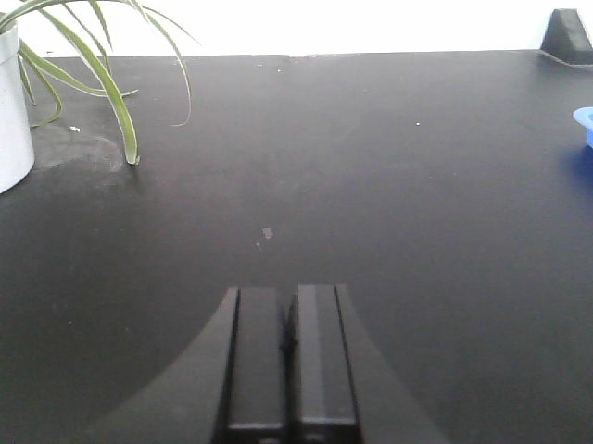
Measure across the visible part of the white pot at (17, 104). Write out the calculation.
Actual size: about 13.8 cm
Edges: (17, 30), (17, 182)
Size in the image = 182 - 30 = 152 px
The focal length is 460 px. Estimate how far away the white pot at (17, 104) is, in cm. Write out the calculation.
Depth = focal length * actual size / size in the image = 460 * 13.8 / 152 = 41.8 cm
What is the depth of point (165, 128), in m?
0.548
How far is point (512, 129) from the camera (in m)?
0.552
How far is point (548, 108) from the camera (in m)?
0.607
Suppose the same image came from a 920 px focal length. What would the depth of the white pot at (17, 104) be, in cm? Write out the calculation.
Depth = focal length * actual size / size in the image = 920 * 13.8 / 152 = 83.5 cm
